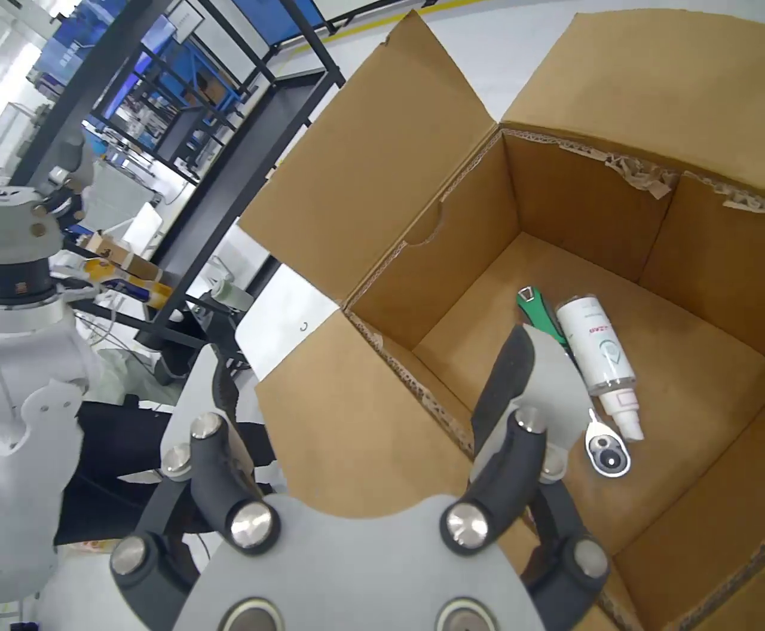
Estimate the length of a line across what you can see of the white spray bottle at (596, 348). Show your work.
True size ~ 13.9 cm
Edge pixels: (574, 297), (637, 441)
Size in the image = sqrt((637 - 574)**2 + (441 - 297)**2) = 157 px
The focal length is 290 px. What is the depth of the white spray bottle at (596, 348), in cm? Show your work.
Depth = focal length * true size / size in the image = 290 * 13.9 / 157 = 25.7 cm
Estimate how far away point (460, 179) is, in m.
0.29
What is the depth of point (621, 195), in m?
0.23
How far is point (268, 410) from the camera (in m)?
0.28
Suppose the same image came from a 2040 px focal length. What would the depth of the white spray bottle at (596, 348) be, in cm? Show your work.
Depth = focal length * true size / size in the image = 2040 * 13.9 / 157 = 180.6 cm
